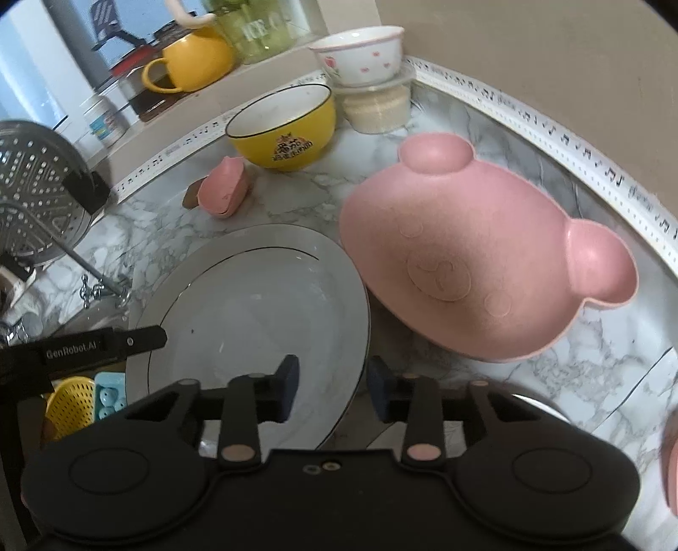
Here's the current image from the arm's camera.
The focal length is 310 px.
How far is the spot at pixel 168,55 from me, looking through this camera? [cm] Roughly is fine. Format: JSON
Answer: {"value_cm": 29}
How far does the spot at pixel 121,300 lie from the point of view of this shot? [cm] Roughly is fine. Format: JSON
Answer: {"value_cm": 36}
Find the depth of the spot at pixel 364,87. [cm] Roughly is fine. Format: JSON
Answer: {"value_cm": 31}
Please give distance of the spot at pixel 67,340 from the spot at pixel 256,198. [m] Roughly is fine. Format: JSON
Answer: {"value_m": 0.27}
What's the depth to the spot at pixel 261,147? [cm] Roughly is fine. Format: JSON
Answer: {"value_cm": 30}
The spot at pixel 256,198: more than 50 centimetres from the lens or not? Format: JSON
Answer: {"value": false}
